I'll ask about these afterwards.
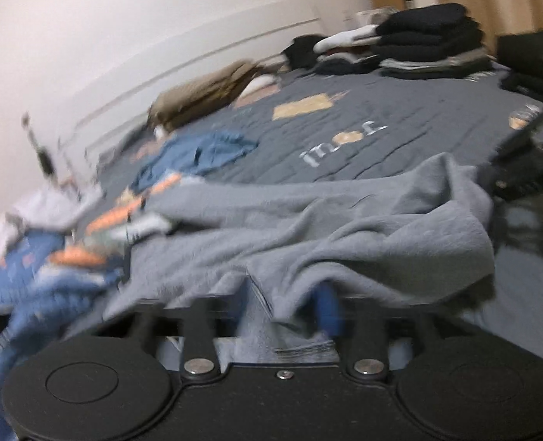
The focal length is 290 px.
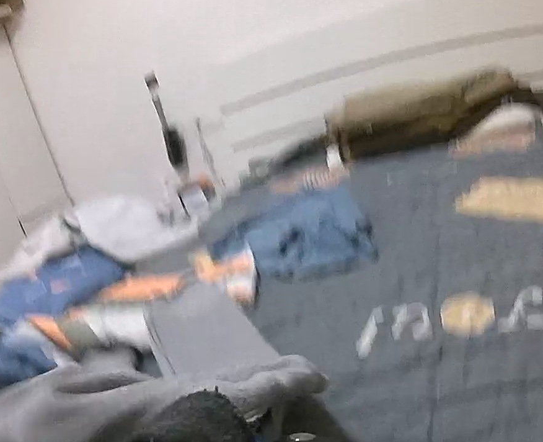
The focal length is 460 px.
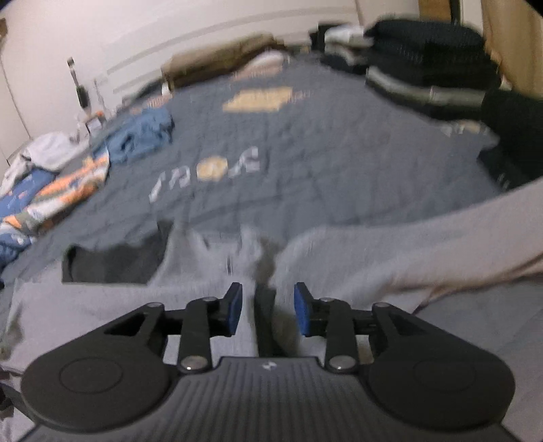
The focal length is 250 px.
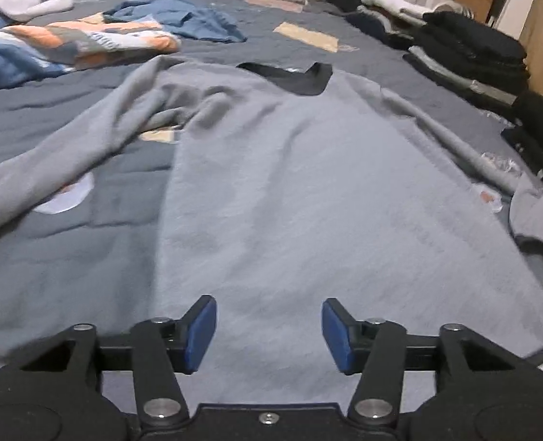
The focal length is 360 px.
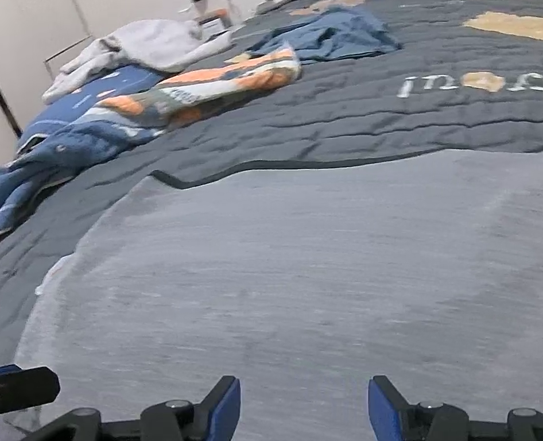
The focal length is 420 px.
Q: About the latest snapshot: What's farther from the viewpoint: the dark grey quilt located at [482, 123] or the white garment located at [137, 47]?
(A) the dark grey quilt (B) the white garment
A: (B) the white garment
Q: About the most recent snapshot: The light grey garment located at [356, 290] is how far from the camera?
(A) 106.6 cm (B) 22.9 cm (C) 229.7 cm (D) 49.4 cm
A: (B) 22.9 cm
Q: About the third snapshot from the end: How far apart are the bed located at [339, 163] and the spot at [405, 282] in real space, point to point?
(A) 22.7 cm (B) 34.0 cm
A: (A) 22.7 cm
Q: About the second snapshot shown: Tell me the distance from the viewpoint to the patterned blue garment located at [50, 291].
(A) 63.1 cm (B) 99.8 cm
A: (B) 99.8 cm
